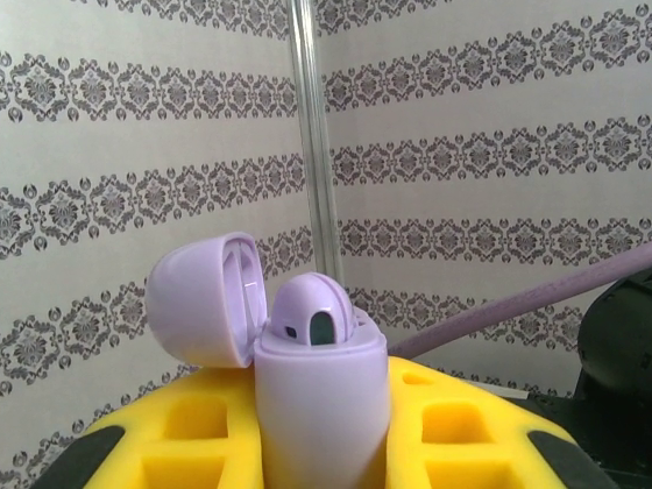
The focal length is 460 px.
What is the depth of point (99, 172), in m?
0.537
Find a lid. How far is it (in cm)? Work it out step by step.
Pixel: (206, 302)
Edges: (206, 240), (206, 366)
Span in pixels = 366 - 240 = 126 px
Actual span ≈ 2.0 cm
Distance = focal length · actual span / span in pixels = 460 · 2.0 / 126 = 7.3 cm
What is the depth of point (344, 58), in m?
0.801
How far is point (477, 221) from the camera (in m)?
0.721
